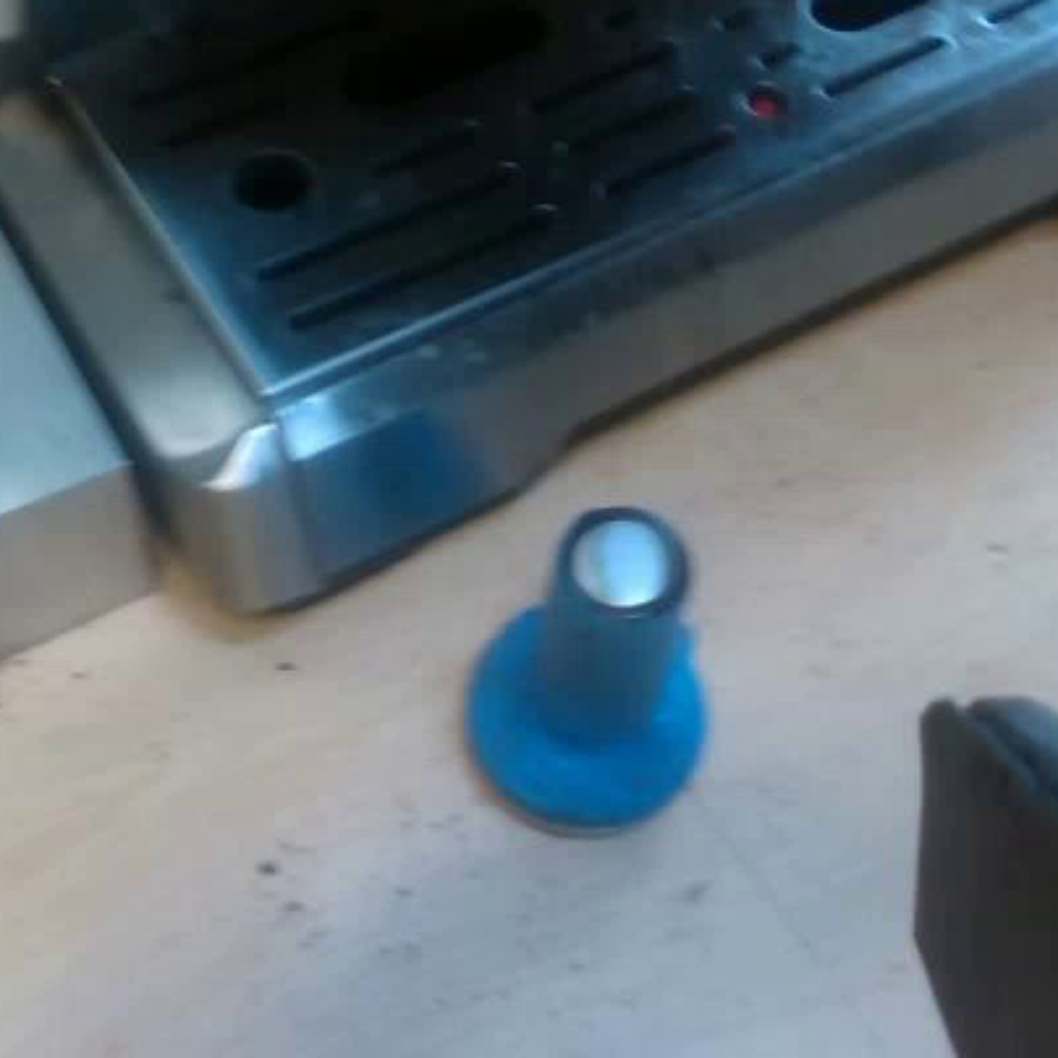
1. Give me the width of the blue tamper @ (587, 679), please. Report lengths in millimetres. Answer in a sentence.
Edge to edge, the blue tamper @ (587, 679) spans 49 mm.
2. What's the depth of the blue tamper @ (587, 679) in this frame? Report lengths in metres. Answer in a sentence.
Looking through the camera, the blue tamper @ (587, 679) is about 0.298 m away.
